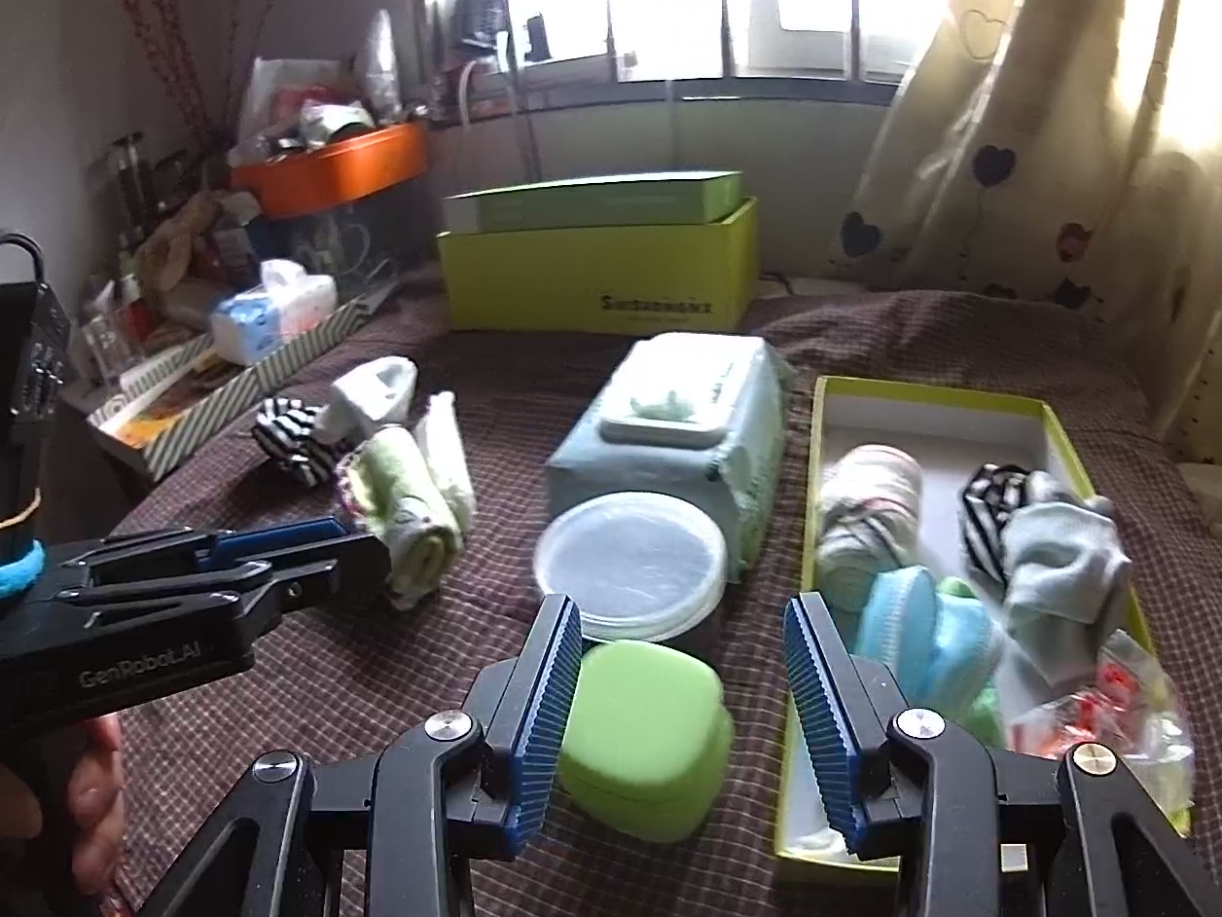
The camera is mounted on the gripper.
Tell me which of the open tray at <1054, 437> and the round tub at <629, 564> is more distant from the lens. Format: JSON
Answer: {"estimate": "open tray"}
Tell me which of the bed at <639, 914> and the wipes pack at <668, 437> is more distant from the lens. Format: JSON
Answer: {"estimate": "wipes pack"}
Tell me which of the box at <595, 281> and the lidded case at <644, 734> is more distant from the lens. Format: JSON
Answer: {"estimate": "box"}
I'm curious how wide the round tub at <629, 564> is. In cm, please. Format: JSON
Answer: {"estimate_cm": 7.4}
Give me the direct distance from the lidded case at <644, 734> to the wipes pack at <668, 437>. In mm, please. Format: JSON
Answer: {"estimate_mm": 146}
